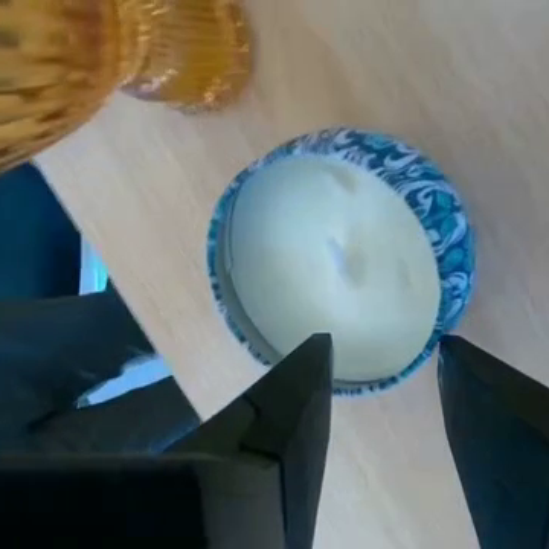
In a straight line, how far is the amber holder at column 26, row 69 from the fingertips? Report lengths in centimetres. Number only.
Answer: 8.6
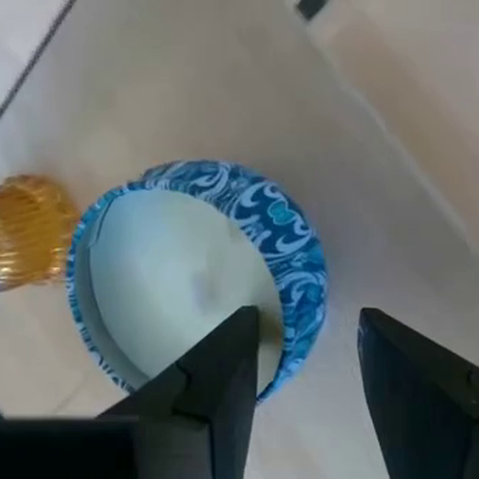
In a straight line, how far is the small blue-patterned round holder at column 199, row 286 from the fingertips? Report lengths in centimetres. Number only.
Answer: 3.2
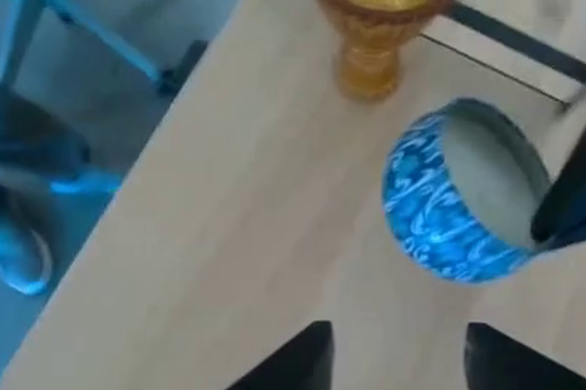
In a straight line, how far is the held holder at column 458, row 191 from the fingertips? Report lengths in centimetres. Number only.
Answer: 5.4
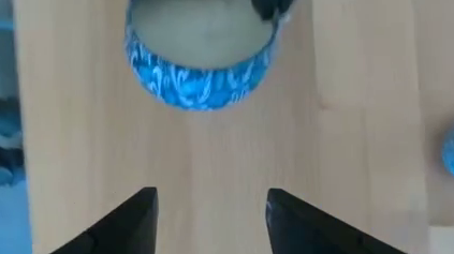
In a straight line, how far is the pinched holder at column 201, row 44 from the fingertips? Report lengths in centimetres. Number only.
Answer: 6.6
